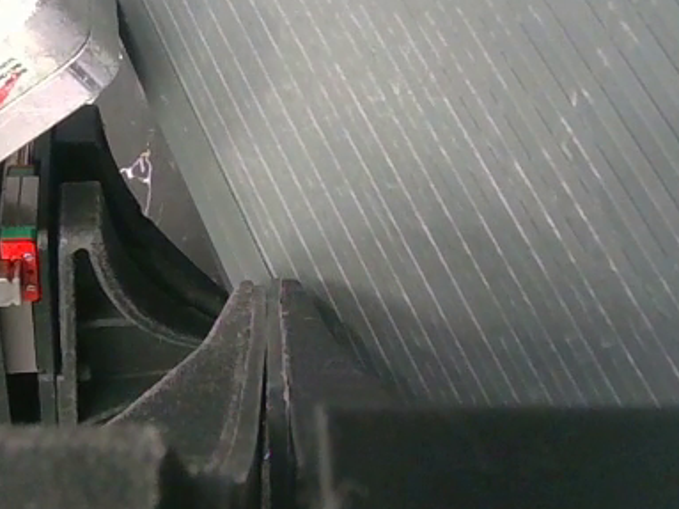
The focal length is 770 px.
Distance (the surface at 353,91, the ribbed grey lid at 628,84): 49 millimeters.
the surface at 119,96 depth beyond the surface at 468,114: 188 millimeters.
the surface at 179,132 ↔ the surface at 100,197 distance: 33 millimeters.
